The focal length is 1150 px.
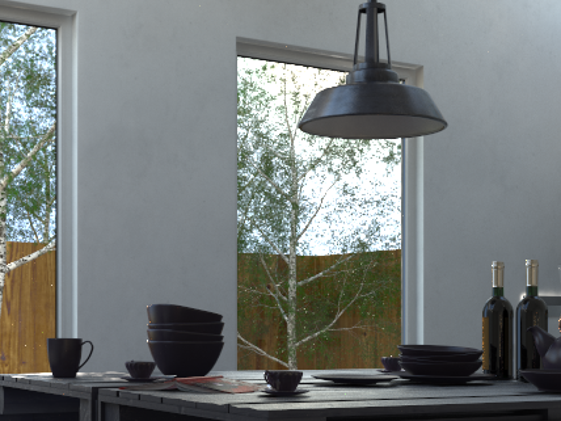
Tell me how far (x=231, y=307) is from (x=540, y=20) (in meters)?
2.24

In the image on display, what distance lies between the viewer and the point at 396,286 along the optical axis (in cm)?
522

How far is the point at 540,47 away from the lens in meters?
5.71

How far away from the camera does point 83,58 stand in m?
4.41

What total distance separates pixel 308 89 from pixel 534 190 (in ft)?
4.29

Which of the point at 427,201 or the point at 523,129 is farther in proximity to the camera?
the point at 523,129

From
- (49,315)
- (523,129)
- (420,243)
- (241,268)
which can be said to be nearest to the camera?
(49,315)

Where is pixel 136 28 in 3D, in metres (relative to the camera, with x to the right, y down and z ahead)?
(-0.55, -0.70, 4.55)

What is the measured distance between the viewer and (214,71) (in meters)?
4.72

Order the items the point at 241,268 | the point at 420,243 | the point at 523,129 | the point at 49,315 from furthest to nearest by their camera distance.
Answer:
1. the point at 523,129
2. the point at 420,243
3. the point at 241,268
4. the point at 49,315

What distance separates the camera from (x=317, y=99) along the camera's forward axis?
3.28 metres

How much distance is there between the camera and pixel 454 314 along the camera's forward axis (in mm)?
5290

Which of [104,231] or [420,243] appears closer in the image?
[104,231]

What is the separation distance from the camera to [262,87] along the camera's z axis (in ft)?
16.1

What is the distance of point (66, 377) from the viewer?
318 centimetres

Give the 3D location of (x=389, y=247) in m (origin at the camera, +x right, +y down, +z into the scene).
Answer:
(0.49, 0.17, 5.22)

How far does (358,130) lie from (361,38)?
1654 mm

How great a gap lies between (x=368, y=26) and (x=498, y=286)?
83cm

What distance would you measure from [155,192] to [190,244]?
254mm

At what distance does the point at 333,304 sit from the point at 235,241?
0.60m

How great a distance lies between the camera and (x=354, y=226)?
201 inches

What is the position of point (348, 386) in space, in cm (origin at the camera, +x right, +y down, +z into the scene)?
(17, 45, 293)

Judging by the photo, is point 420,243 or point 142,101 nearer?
point 142,101
